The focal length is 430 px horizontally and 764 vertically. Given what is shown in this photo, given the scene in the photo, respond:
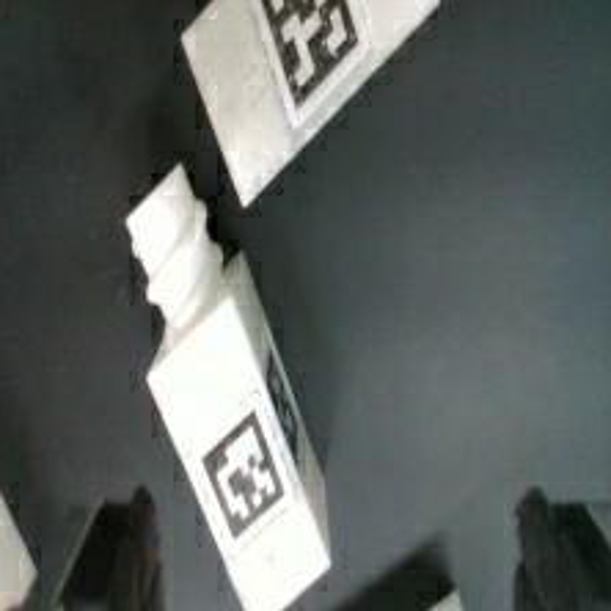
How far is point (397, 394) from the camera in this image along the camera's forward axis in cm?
16.9

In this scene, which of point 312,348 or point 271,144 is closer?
point 271,144

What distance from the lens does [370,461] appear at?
0.174 meters

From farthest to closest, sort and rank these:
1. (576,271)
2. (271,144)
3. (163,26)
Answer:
(576,271) → (163,26) → (271,144)

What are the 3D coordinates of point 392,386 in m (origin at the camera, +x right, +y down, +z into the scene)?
(0.034, 0.018, 0.169)

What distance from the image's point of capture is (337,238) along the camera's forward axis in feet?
0.517

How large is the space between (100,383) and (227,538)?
6.0cm

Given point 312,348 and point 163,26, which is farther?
point 312,348

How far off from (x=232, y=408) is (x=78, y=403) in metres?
0.068

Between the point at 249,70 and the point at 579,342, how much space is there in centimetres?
13.9

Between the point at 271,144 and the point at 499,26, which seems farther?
the point at 499,26

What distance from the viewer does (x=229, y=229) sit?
0.510ft

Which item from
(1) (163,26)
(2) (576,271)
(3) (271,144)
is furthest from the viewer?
(2) (576,271)

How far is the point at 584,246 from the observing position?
0.530ft

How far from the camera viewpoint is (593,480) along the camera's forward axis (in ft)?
0.589

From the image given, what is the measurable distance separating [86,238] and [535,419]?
0.571ft

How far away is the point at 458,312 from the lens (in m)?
0.164

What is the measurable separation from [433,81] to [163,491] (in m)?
0.133

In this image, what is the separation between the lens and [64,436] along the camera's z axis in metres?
0.167

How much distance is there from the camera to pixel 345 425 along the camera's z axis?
0.560ft

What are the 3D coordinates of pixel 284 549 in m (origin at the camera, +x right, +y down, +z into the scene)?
(-0.007, 0.046, 0.146)

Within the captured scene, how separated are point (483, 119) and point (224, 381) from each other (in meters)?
0.102

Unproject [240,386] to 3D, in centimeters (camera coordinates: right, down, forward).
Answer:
(-2.0, 1.4, 13.6)
